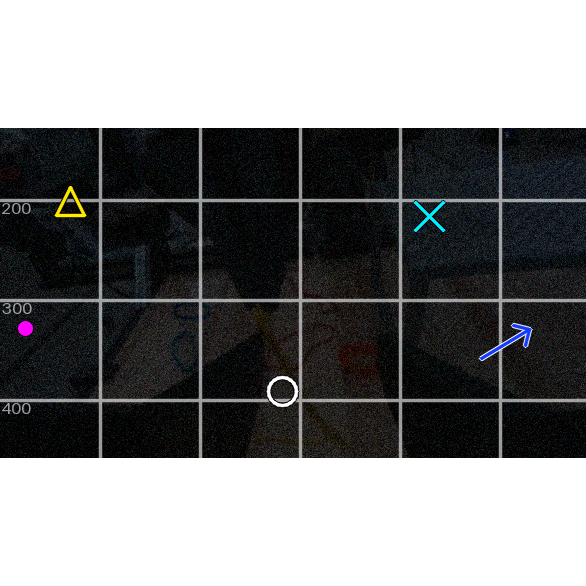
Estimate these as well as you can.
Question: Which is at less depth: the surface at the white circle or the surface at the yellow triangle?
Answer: The surface at the yellow triangle.

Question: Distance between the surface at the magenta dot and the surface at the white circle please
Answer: 253.9 cm.

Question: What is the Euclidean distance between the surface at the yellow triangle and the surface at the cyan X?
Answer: 29.5 cm.

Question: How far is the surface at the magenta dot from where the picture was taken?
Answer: 206.1 cm.

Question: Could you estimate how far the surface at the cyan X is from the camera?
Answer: 30.0 cm.

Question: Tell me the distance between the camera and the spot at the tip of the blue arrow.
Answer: 36.0 cm.

